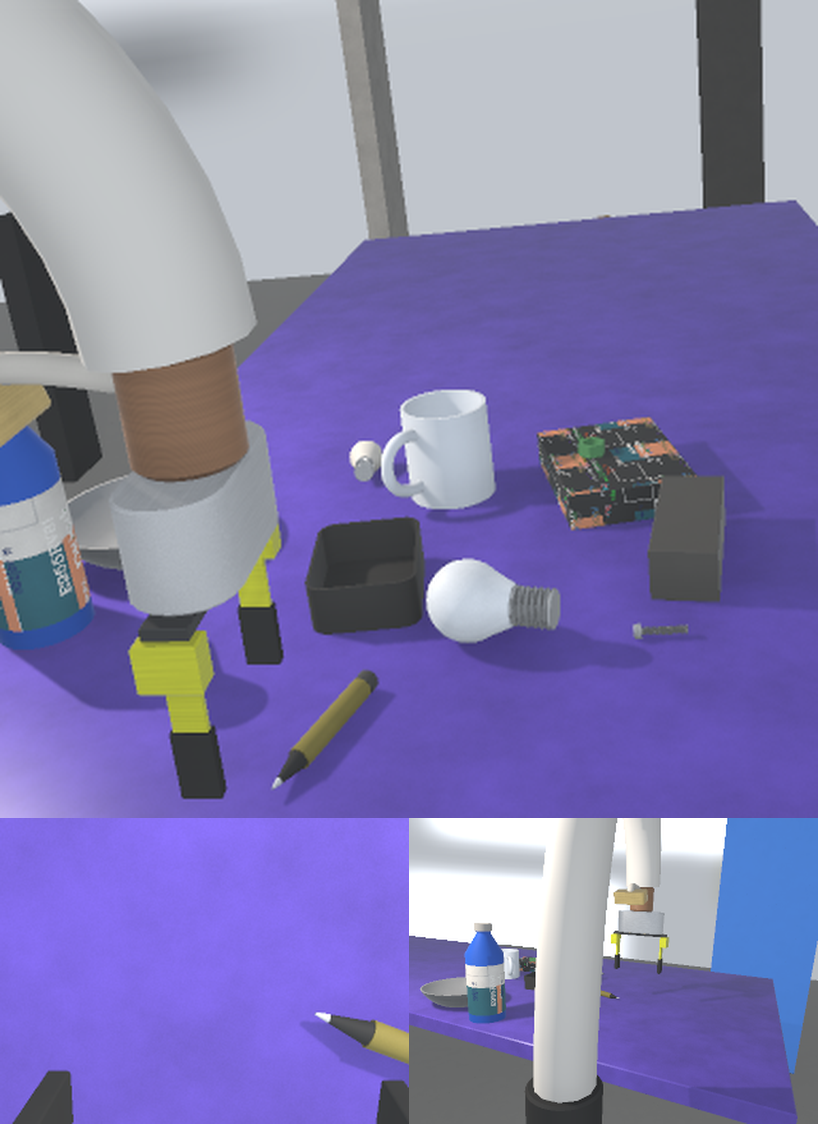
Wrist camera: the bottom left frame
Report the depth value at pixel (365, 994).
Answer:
23.3 cm or so.
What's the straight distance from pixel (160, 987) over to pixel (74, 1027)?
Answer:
Close to 4.4 cm.
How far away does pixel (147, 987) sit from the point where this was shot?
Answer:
Around 23.5 cm.
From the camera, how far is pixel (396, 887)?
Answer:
About 22.1 cm.
